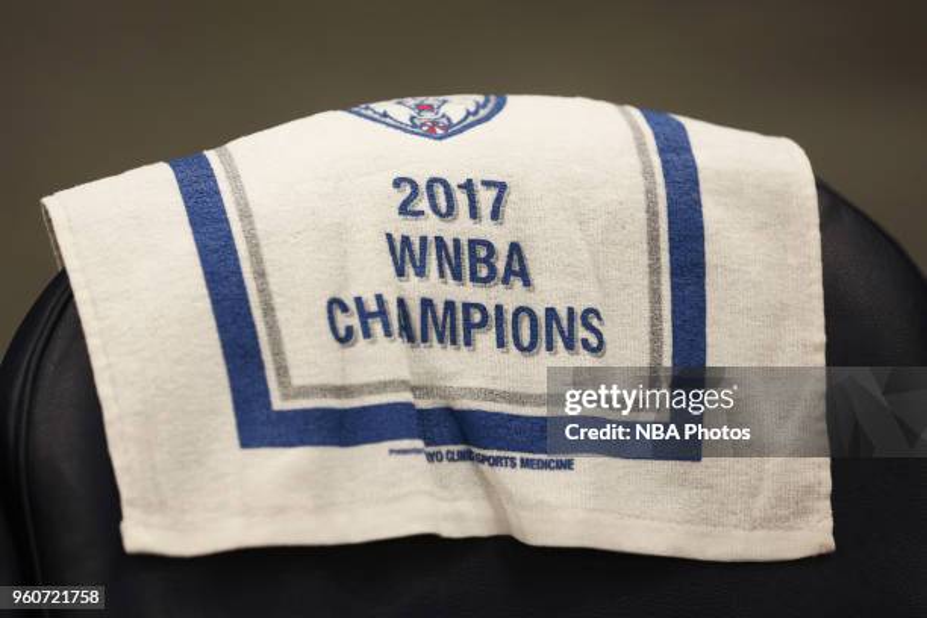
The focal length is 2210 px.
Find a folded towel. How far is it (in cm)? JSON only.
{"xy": [444, 326], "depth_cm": 111.3}
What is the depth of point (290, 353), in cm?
110.0
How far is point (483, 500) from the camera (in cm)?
112.0
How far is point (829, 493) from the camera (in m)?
1.142
